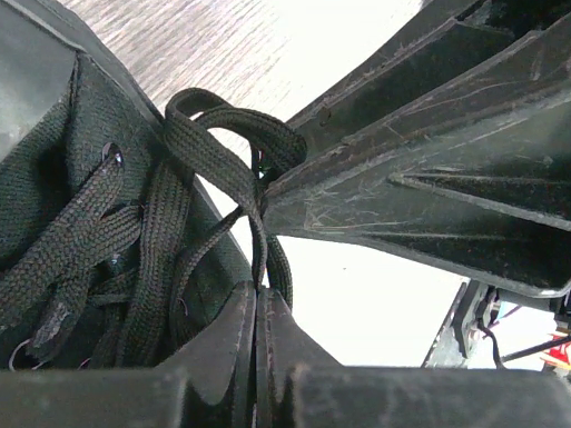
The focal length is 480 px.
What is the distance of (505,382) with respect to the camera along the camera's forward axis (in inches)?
1.35

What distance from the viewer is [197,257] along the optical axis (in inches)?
5.29

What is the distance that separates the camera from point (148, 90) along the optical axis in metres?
0.16

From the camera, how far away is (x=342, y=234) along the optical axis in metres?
0.13

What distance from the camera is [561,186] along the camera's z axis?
11.5 centimetres

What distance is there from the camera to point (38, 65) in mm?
93

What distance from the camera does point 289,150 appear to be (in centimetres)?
12.8

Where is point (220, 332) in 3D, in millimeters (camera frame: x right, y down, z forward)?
(-14, 25, 99)

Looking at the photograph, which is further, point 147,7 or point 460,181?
point 147,7

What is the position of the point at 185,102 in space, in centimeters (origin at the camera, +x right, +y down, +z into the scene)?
(-2.7, -3.0, 13.1)

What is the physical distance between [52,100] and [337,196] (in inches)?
2.58

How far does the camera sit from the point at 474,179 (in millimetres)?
113

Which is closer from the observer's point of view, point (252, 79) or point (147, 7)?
point (147, 7)

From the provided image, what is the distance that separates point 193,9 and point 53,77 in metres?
0.09

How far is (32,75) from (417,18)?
0.294ft

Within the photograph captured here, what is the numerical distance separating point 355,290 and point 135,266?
203 millimetres

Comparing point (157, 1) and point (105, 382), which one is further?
point (157, 1)

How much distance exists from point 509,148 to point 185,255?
3.32 inches

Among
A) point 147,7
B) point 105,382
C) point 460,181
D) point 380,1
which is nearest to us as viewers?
point 105,382

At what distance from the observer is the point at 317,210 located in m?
0.12

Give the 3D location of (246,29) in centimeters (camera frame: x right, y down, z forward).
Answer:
(-1.6, -7.3, 19.4)

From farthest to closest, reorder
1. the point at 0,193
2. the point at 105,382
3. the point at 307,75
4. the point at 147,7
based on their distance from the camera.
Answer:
the point at 307,75 → the point at 147,7 → the point at 0,193 → the point at 105,382

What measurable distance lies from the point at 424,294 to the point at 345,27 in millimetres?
232
